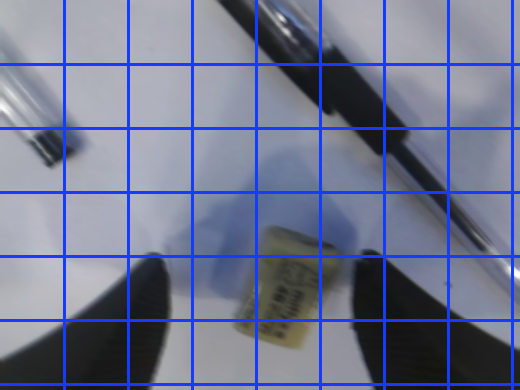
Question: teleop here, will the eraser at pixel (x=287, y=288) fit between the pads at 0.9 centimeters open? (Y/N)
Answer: N

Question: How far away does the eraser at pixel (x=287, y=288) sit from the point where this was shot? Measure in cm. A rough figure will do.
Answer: 11

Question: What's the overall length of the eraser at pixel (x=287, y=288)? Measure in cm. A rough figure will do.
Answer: 3

